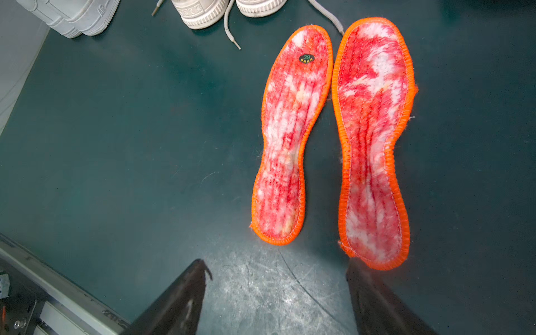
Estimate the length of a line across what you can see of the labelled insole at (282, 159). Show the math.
Real size ≈ 24.7 cm
Opposite edges: (266, 242), (310, 25)
Size in the image = √((310 - 266)² + (242 - 25)²) = 221 px
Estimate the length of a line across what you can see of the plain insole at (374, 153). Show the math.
Real size ≈ 24.4 cm
Opposite edges: (374, 17), (374, 269)
Size in the image = 269 - 17 = 252 px
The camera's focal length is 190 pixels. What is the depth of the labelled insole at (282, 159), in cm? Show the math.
Distance = focal length × real size / size in the image = 190 × 24.7 / 221 = 21.2 cm
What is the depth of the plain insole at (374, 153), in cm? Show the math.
Distance = focal length × real size / size in the image = 190 × 24.4 / 252 = 18.4 cm
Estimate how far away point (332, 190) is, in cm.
19.3
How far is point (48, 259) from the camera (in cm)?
29.3
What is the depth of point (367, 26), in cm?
21.2
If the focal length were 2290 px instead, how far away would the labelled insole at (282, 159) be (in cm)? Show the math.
Distance = focal length × real size / size in the image = 2290 × 24.7 / 221 = 255.9 cm
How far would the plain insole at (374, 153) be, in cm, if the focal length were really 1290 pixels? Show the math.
Distance = focal length × real size / size in the image = 1290 × 24.4 / 252 = 124.9 cm
